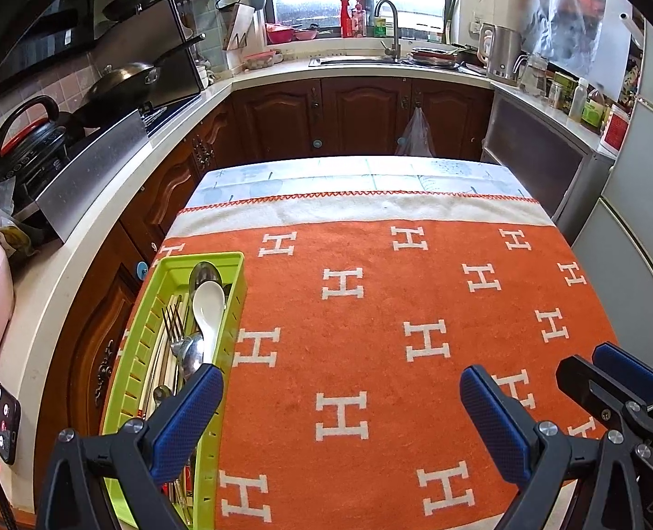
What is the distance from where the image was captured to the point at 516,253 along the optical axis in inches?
13.33

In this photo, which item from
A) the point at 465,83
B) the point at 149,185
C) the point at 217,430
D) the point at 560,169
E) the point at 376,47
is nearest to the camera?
the point at 217,430

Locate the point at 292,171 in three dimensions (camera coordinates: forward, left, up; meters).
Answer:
(0.516, 0.065, 0.179)

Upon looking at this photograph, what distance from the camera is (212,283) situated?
29.4 centimetres

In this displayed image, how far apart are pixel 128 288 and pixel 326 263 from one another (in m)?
0.375

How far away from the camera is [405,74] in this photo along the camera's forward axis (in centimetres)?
90.2

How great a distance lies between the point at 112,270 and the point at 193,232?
0.166 meters

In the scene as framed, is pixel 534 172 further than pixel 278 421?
Yes

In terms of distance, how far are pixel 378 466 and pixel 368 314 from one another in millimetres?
155

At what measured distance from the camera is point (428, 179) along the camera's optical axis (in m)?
0.475

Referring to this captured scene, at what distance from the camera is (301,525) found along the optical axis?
156 mm

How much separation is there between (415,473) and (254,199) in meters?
0.436

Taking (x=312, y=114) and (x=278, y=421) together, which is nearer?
(x=278, y=421)

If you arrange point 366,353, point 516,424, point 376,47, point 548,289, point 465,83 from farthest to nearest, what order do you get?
point 376,47 > point 465,83 > point 548,289 > point 366,353 > point 516,424

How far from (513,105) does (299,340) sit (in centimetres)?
113.8

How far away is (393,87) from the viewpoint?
95.2 centimetres

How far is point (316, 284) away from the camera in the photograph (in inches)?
12.79

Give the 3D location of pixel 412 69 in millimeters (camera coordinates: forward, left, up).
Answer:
(888, -326, 785)

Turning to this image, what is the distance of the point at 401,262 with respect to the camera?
0.339 meters

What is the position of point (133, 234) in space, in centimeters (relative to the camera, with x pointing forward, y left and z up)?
(44.3, 36.6, 6.4)

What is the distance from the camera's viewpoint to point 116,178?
404 mm

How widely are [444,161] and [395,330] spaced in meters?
0.419

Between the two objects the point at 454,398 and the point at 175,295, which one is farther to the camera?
the point at 175,295
